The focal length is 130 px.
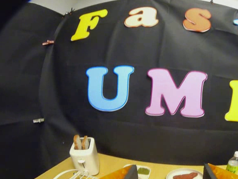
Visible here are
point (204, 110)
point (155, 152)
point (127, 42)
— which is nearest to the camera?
point (204, 110)

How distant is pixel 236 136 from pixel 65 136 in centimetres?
123.0

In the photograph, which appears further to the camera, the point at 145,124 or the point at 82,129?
the point at 82,129

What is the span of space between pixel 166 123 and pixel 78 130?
63.5 cm

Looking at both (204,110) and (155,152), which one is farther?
(155,152)

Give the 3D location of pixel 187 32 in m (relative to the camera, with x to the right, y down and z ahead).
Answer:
(0.377, -0.433, 0.706)

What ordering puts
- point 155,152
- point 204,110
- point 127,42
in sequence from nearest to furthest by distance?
point 204,110 < point 155,152 < point 127,42

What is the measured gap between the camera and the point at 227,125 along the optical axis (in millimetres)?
586

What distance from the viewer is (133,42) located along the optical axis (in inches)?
31.76

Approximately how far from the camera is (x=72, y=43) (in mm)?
975

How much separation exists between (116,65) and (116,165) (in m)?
0.668

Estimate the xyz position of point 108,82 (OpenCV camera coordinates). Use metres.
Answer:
(-0.068, -0.051, 0.840)

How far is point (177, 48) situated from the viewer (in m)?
0.718

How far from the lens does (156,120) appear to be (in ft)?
2.389

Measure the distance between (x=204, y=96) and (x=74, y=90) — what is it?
2.764 feet

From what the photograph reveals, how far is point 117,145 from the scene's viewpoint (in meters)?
0.810

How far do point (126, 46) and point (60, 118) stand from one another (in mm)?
743

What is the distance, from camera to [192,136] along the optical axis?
0.650 metres

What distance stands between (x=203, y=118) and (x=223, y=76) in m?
0.326

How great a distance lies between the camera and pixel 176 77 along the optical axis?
0.711m

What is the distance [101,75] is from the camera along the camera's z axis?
0.857 m

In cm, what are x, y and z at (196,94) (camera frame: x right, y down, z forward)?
(42.9, 2.1, 66.4)
